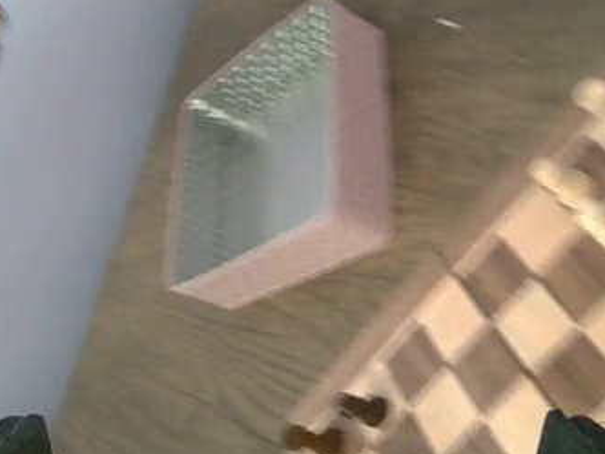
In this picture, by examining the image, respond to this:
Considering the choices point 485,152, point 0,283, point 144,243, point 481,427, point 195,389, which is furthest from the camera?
point 0,283

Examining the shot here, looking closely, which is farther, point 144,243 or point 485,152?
point 144,243

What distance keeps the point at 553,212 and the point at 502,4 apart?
0.16m

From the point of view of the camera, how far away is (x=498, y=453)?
0.30m

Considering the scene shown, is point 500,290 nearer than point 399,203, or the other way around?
point 500,290

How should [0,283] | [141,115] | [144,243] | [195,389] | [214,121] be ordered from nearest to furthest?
[195,389] → [214,121] → [144,243] → [0,283] → [141,115]

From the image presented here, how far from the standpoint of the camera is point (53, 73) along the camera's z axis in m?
0.74

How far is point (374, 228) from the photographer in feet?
1.38

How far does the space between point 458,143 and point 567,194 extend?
113 millimetres

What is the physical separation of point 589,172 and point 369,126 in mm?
161

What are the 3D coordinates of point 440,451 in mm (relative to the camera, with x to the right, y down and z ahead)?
(62, 101, 326)

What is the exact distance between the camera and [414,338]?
1.168 ft

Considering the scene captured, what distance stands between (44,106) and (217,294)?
361mm

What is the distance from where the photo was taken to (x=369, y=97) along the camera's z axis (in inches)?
17.91

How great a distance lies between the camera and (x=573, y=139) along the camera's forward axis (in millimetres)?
322

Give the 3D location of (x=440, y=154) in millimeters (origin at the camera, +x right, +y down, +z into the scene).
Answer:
(80, -43, 417)

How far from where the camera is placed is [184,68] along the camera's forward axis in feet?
2.41

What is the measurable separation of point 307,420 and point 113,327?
32.3 cm

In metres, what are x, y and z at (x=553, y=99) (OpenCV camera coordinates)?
(0.129, -0.066, 0.368)

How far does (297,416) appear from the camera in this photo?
40.6 centimetres

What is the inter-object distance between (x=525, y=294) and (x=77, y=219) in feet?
1.86

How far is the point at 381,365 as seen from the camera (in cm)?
36.8

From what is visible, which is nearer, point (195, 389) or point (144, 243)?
point (195, 389)
